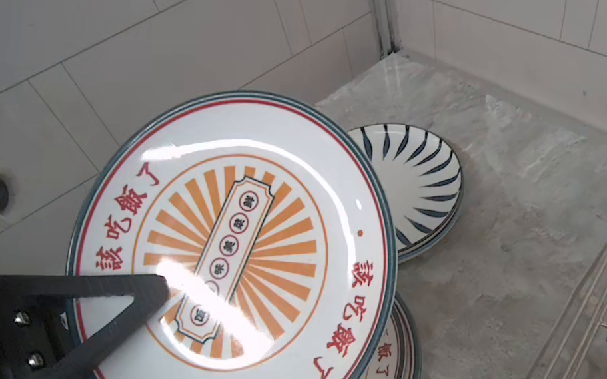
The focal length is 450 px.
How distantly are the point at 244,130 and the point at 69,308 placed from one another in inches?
5.10

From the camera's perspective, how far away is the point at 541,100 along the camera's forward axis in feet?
1.914

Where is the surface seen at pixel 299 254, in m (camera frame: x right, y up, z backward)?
(-0.001, -0.034, -0.243)

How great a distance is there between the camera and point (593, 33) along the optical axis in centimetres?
48.3

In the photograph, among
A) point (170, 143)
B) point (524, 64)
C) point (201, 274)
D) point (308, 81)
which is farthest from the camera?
point (308, 81)

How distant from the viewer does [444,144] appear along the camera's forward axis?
1.693ft

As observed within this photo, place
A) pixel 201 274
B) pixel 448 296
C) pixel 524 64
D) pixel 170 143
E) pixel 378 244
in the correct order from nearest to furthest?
pixel 378 244
pixel 201 274
pixel 170 143
pixel 448 296
pixel 524 64

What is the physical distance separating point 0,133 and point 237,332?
453 millimetres

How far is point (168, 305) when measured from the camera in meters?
0.268

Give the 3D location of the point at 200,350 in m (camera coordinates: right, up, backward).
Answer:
(-0.053, -0.082, -0.245)

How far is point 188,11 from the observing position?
62.5 centimetres

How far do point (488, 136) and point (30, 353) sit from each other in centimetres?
49.6

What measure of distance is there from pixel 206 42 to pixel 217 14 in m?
0.036

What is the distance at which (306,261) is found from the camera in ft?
0.788

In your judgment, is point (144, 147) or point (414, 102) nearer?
point (144, 147)

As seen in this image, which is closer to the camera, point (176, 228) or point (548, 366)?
point (176, 228)

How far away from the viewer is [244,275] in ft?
0.822

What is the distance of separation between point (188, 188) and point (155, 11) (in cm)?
39.5

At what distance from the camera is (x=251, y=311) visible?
24.2 cm

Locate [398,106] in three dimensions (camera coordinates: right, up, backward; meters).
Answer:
(0.136, 0.106, -0.640)

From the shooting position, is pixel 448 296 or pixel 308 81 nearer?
pixel 448 296

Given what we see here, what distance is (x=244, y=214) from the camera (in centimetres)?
26.2

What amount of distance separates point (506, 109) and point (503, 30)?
100mm
